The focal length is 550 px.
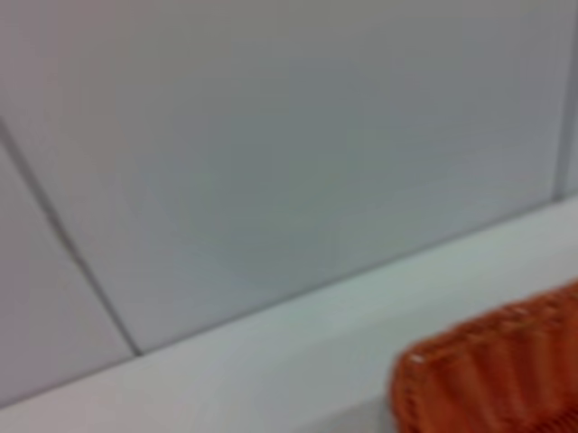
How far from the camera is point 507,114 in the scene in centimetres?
46.7

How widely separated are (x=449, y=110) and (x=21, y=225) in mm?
338

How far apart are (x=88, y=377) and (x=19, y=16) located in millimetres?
335

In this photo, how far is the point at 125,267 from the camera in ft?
1.478

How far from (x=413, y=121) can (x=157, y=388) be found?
1.051ft

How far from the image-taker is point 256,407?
458 millimetres

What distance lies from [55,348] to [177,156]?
0.216m

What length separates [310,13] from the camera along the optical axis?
364 mm

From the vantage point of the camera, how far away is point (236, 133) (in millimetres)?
403

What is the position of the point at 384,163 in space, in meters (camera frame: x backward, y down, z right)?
(-0.461, -0.046, 0.085)

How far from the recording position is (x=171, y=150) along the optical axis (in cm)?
39.6

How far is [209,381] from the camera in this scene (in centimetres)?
48.9

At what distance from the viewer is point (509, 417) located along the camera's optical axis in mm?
392

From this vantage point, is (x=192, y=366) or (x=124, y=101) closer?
(x=124, y=101)

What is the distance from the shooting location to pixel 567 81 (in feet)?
1.524

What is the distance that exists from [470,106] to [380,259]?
0.165 metres

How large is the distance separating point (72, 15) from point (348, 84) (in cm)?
18.9

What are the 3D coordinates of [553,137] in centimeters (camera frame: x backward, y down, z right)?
(-50.0, -7.3, 24.3)

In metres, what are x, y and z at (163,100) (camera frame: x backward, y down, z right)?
(-0.372, -0.080, -0.080)
